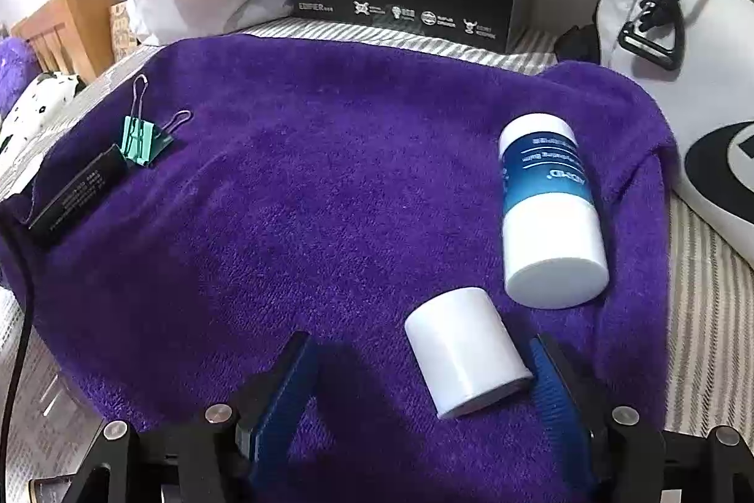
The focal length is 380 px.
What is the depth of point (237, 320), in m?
0.128
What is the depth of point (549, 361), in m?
0.097
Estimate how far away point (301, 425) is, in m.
0.108
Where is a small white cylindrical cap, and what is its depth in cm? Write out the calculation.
Pixel: (464, 349)
Edge pixels: (421, 370), (506, 330)
Apparent size = √((506 - 421)² + (370 - 330)²) = 94 px
Real size ≈ 2.6 cm
Depth = focal length × real size / apparent size = 380 × 2.6 / 94 = 10.5 cm
